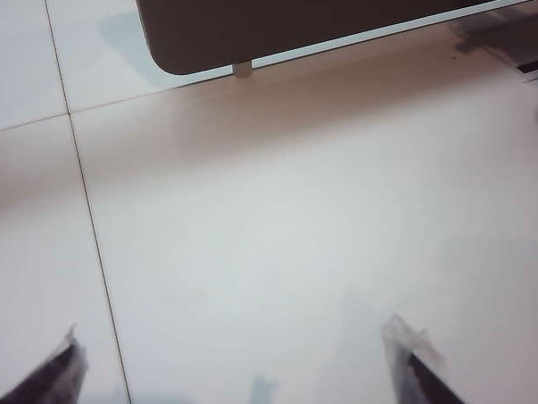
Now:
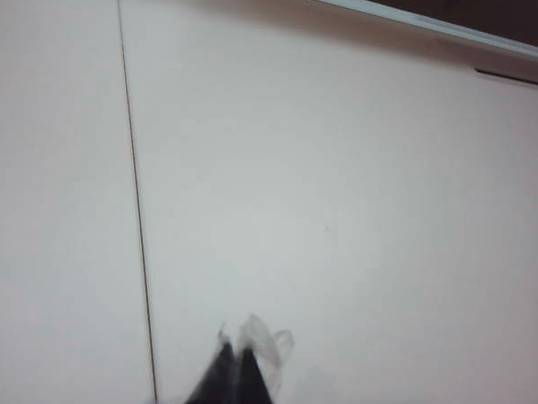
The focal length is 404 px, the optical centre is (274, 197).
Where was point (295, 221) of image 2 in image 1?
out of view
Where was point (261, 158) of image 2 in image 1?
out of view
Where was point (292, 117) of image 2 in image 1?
[314, 312]
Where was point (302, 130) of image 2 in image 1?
[330, 330]
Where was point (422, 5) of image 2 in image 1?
[437, 3]
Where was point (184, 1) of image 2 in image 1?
[161, 158]
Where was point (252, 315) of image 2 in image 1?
out of view
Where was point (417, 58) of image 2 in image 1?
[446, 93]
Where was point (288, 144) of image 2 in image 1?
[318, 370]
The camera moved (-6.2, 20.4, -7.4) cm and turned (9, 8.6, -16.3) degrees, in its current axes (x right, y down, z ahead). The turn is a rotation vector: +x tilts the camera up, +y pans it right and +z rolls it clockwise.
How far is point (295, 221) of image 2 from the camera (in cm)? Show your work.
Match in image 1: out of view, so can't triangulate
Depth by eye: about 27.4 cm
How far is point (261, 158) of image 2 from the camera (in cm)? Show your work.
Match in image 1: out of view, so can't triangulate
Depth by eye: about 30.9 cm
